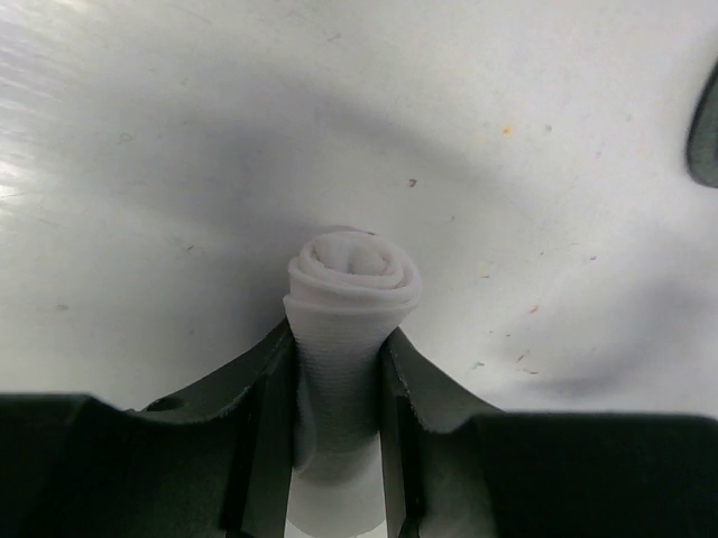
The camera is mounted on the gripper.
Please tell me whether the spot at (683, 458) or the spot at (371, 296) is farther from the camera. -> The spot at (371, 296).
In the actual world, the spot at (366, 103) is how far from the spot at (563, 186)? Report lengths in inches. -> 4.1 inches.
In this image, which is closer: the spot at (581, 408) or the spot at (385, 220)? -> The spot at (385, 220).
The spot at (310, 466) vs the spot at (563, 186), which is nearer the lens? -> The spot at (310, 466).
